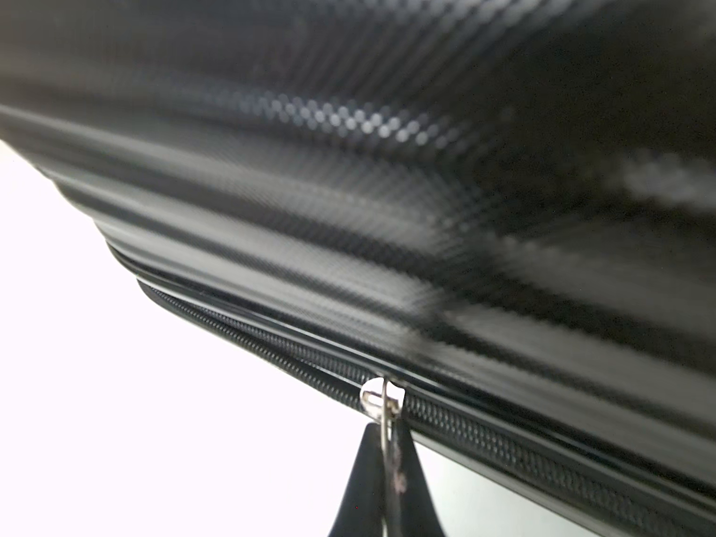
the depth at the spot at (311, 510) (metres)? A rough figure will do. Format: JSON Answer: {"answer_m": 0.18}
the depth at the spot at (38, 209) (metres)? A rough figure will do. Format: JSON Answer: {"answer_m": 0.35}
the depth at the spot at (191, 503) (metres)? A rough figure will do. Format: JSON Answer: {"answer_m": 0.19}
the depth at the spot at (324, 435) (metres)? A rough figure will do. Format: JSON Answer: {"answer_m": 0.20}
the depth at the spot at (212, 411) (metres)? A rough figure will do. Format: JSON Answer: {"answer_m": 0.21}
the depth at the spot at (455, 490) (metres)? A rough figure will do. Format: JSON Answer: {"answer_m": 0.17}
